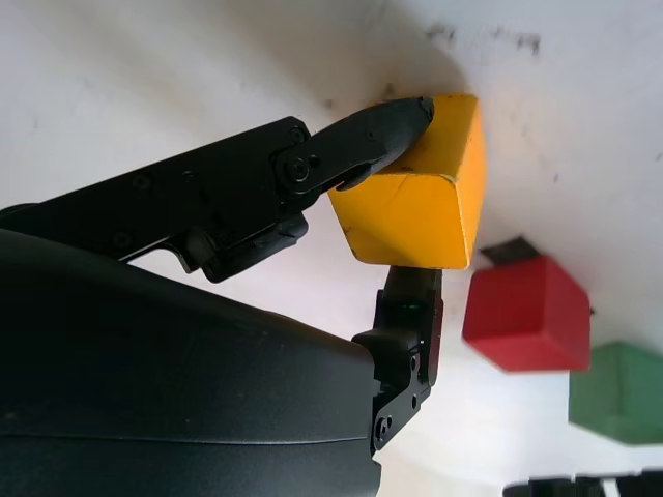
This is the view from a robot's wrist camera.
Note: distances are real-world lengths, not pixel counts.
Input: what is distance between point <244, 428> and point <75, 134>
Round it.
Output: 28 centimeters
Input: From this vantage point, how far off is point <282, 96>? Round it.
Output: 19 centimeters
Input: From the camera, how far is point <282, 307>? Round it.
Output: 40 centimeters
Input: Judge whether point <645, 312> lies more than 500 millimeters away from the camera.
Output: no
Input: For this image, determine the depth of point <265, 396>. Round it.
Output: 7 centimeters
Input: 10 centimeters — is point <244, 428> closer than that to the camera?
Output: yes
